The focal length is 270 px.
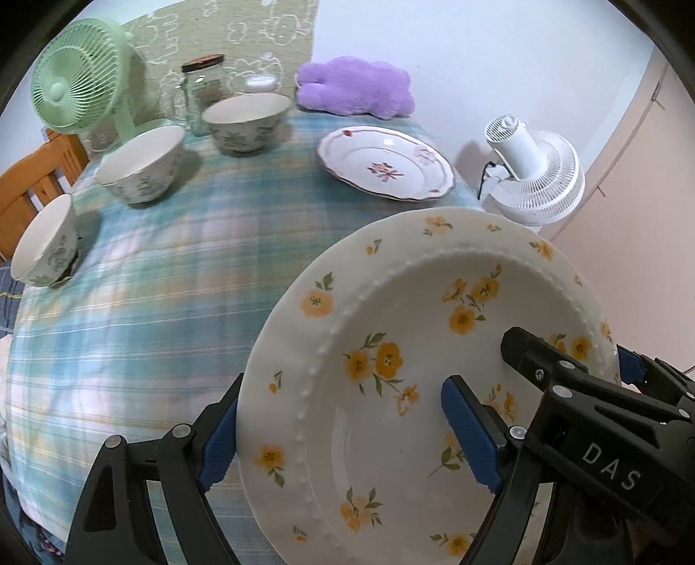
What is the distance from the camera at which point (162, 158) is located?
0.652 feet

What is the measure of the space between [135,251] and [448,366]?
1.026 ft

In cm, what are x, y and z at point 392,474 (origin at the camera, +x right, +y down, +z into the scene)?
(2.0, 8.0, 10.5)

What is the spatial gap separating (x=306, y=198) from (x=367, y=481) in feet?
0.897

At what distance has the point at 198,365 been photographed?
182 millimetres

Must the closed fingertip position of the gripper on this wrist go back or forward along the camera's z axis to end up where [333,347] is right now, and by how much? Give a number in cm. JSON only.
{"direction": "back", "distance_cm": 3.4}

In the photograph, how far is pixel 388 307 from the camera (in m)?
0.110

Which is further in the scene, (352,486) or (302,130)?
(302,130)

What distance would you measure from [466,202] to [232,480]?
0.404 m

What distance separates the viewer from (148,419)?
15.3 centimetres

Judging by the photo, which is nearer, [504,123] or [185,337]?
[185,337]

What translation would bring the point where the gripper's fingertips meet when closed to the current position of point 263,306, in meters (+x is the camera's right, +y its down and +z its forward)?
(-0.072, -0.032, 0.084)

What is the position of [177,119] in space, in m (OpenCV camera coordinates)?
(-0.295, -0.313, 0.301)

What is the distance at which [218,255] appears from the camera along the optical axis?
0.758ft

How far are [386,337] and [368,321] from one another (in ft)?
0.044

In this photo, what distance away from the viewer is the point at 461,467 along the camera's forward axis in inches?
4.30

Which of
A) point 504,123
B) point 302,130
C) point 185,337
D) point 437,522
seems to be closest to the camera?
point 437,522

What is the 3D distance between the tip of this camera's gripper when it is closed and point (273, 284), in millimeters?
127

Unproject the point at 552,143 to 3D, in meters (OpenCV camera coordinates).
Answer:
(0.500, -0.396, 0.425)

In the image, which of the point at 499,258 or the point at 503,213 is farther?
the point at 503,213

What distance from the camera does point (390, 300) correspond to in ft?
0.356

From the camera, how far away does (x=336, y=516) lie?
0.269 feet

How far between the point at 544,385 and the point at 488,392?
4.0 centimetres

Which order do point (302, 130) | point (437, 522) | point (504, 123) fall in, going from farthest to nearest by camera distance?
point (504, 123)
point (302, 130)
point (437, 522)

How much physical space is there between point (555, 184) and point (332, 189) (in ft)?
1.693

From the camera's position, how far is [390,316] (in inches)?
4.41

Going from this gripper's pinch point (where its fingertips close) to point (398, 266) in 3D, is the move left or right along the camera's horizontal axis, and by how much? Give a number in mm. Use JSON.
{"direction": "right", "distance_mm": 20}
